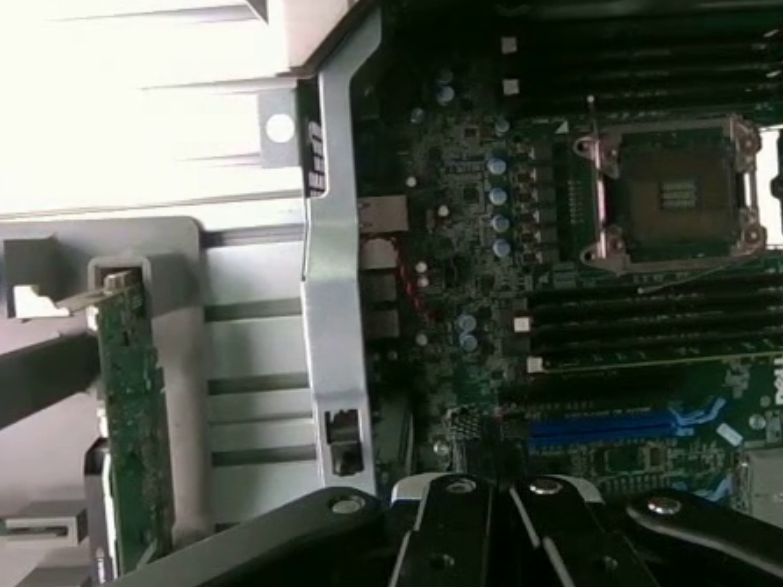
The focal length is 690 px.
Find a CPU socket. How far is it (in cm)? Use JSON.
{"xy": [675, 181], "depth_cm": 35.0}
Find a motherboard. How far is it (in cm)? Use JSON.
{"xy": [655, 260], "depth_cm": 35.1}
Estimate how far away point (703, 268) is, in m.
0.351
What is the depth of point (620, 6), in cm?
33.8
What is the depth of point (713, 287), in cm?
35.2
